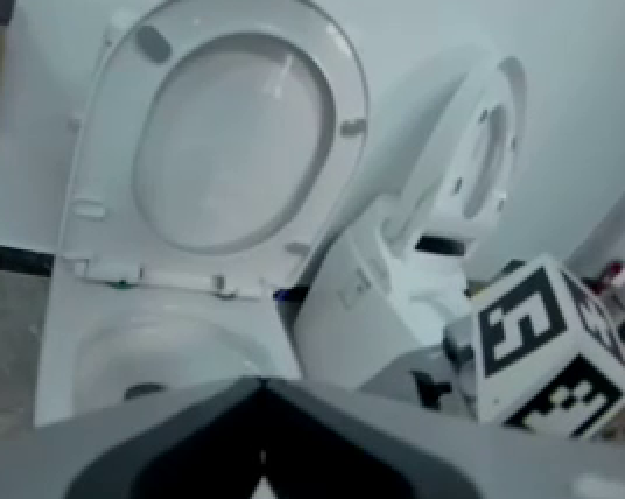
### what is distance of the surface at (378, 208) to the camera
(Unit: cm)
The surface at (378, 208) sits about 96.7 centimeters away.

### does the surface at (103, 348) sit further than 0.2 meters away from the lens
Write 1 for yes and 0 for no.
1

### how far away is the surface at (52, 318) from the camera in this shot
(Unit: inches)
Depth: 14.4 inches.

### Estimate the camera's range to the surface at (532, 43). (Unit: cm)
That's 90.9 centimeters.

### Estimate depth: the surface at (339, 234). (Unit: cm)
Depth: 110.2 centimeters.

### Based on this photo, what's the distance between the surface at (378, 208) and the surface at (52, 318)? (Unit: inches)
Straight line: 31.9 inches.

